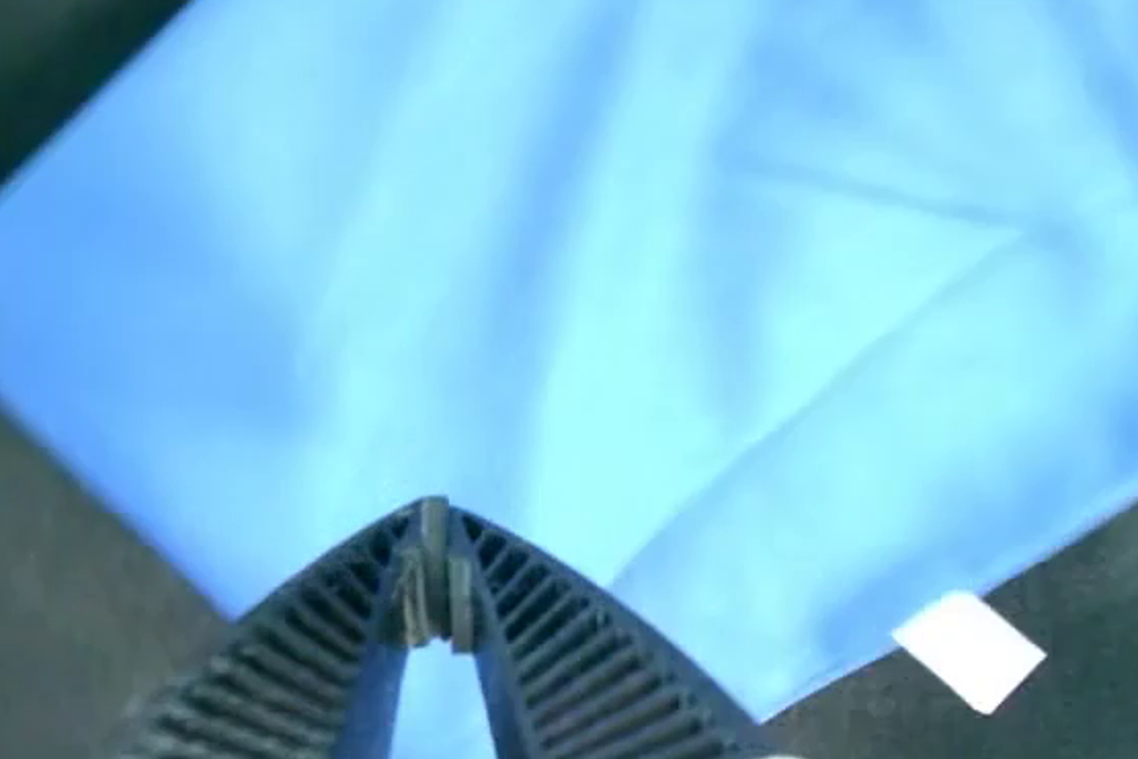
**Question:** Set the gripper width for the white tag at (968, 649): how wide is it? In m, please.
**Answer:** I'd put it at 0.024 m.

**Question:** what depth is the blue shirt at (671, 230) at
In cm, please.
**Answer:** That's 18.1 cm.

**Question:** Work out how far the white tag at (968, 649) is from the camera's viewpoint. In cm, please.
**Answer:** Close to 18.6 cm.

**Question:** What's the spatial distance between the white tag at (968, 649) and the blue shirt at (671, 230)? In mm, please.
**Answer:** Just about 102 mm.

